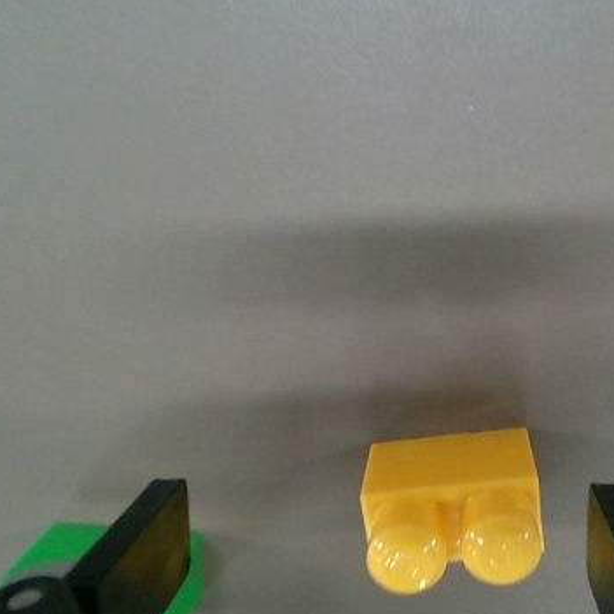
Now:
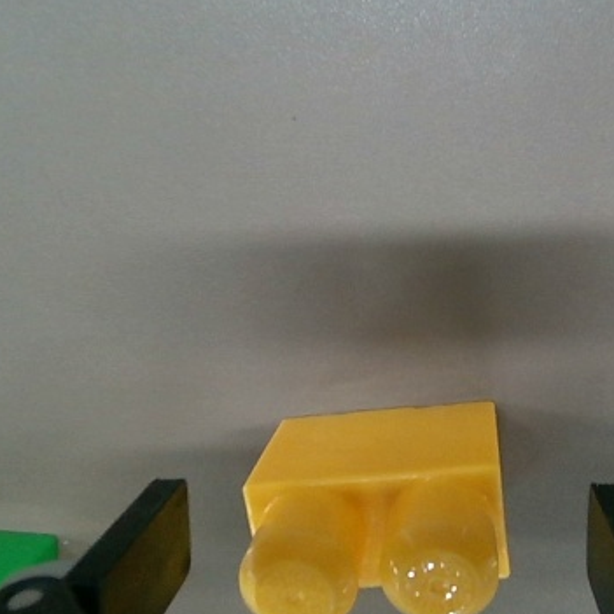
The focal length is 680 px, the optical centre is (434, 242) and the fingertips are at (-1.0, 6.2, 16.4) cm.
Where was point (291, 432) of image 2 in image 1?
[382, 454]
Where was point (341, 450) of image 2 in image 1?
[421, 467]
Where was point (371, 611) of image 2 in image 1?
[457, 576]
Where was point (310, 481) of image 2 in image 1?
[403, 491]
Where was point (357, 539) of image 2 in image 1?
[441, 529]
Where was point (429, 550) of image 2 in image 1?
[494, 535]
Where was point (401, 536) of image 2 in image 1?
[471, 527]
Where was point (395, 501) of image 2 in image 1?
[464, 503]
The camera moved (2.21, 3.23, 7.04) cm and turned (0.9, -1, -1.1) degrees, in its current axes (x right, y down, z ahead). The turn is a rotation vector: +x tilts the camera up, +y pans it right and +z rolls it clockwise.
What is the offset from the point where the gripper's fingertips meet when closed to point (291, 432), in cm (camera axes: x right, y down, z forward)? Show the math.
Same point in image 1: (382, 454)
Lens distortion: small
With the camera's turn undone = (382, 454) rotated by (-0.9, 1, 1.1) degrees = (390, 465)
Disparity in x = 390 - 291 = 99 px
Pixels from centre = 390 - 434 = -44 px
Depth = (focal length × move right - pixels from centre × move ahead) / disparity = (680 × 2.21 - (-44) × 7.04) / 99 = (1502.8 - (-309.76)) / 99 = 1812.56 / 99 = 18.3 cm
Right of the camera = (x - centre x) × depth / focal length = (291 - 434) × 18.3 / 680 = -3.8 cm
Down from the camera = (y - centre y) × depth / focal length = (432 - 242) × 18.3 / 680 = 5.1 cm
Offset = (right, down, depth) - fingertips = (-3.8, 5.1, 18.3) - (-1.0, 6.2, 16.4) = (-2.8, -1.1, 1.9) cm
Between the fingers? no
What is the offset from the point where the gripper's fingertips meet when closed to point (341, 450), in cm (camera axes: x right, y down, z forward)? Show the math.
Same point in image 1: (421, 467)
Lens distortion: small
With the camera's turn undone = (421, 467) rotated by (-0.9, 1, 1.1) degrees = (428, 479)
Disparity in x = 428 - 341 = 87 px
Pixels from centre = 428 - 434 = -6 px
Depth = (focal length × move right - pixels from centre × move ahead) / disparity = (680 × 2.21 - (-6) × 7.04) / 87 = (1502.8 - (-42.24)) / 87 = 1545.04 / 87 = 17.8 cm
Right of the camera = (x - centre x) × depth / focal length = (341 - 434) × 17.8 / 680 = -2.4 cm
Down from the camera = (y - centre y) × depth / focal length = (450 - 242) × 17.8 / 680 = 5.4 cm
Offset = (right, down, depth) - fingertips = (-2.4, 5.4, 17.8) - (-1.0, 6.2, 16.4) = (-1.4, -0.8, 1.4) cm
Between the fingers? maybe
